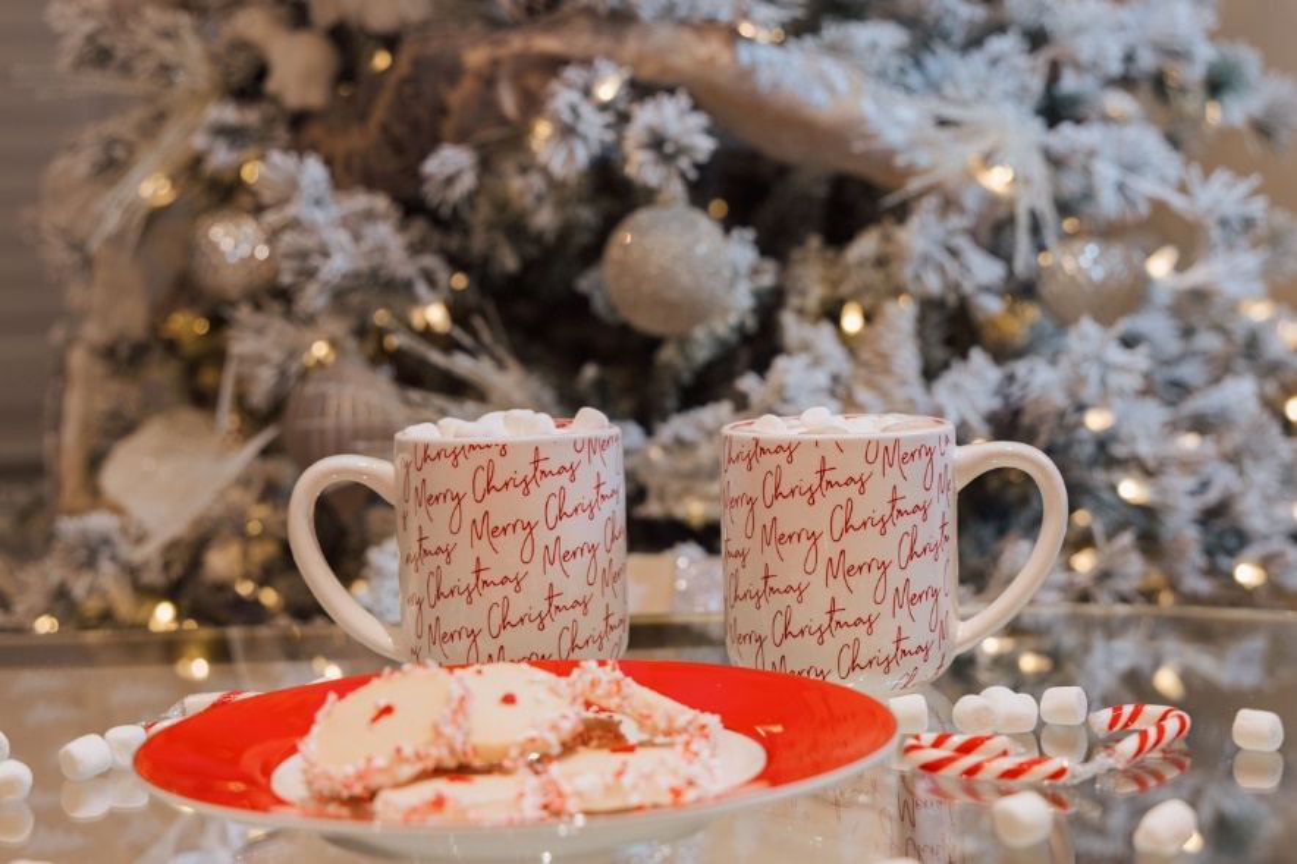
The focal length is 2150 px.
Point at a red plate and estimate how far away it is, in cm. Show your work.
Position in the image: (740, 696)
Opposite edges: (141, 772), (892, 731)
Apparent span = sqrt((892 - 141)^2 + (772 - 731)^2) = 752 px
Physical span ≈ 24.0 cm
Distance = focal length * physical span / apparent span = 2150 * 24.0 / 752 = 68.6 cm
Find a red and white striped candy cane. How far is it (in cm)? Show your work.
Position in the image: (989, 766)
Opposite edges: (901, 757), (1070, 772)
Apparent span = sqrt((1070 - 901)^2 + (772 - 757)^2) = 170 px
Physical span ≈ 5.6 cm
Distance = focal length * physical span / apparent span = 2150 * 5.6 / 170 = 70.8 cm
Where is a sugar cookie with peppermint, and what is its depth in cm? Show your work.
Position in the image: (386, 734)
Opposite edges: (302, 775), (465, 693)
Apparent span = sqrt((465 - 302)^2 + (775 - 693)^2) = 182 px
Physical span ≈ 5.5 cm
Distance = focal length * physical span / apparent span = 2150 * 5.5 / 182 = 65.0 cm
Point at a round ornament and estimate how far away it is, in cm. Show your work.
Position in the image: (668, 269)
Opposite edges: (634, 211), (699, 323)
Apparent span = sqrt((699 - 634)^2 + (323 - 211)^2) = 129 px
Physical span ≈ 8.0 cm
Distance = focal length * physical span / apparent span = 2150 * 8.0 / 129 = 133.3 cm
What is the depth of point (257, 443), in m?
1.478
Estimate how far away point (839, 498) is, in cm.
76.7
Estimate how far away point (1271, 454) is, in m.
1.418
